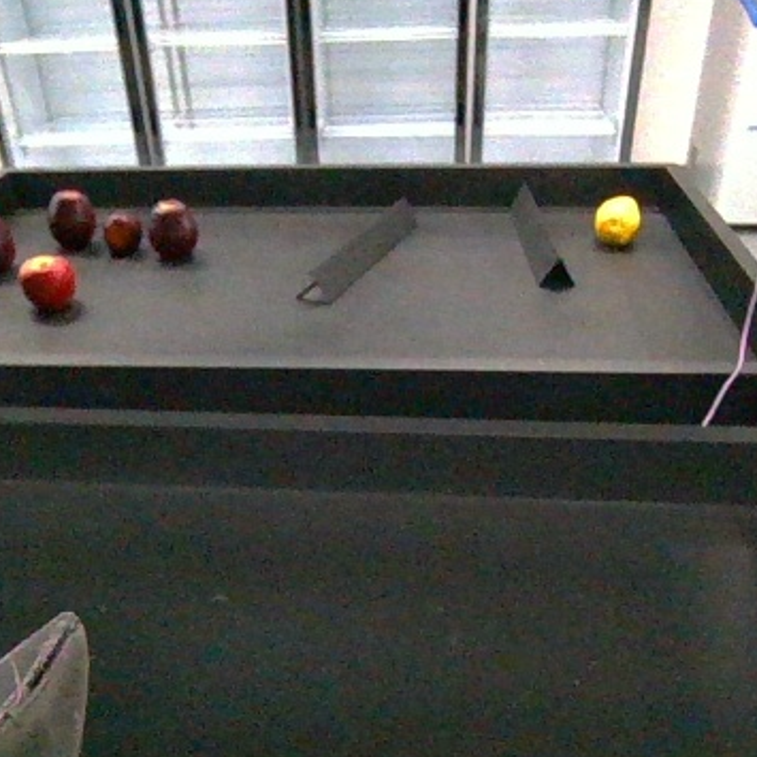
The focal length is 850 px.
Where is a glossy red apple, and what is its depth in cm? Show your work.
Location: (173, 231)
Opposite edges: (173, 199), (173, 261)
Size in the image = 261 − 199 = 62 px
Real size ≈ 9.1 cm
Distance from the camera = focal length × real size ÷ size in the image = 850 × 9.1 ÷ 62 = 124.8 cm
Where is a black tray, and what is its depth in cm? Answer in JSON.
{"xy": [423, 674], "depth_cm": 62.1}
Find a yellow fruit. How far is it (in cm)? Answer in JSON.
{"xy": [617, 214], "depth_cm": 130.5}
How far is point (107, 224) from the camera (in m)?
1.298
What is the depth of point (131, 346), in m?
1.051
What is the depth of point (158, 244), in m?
1.271
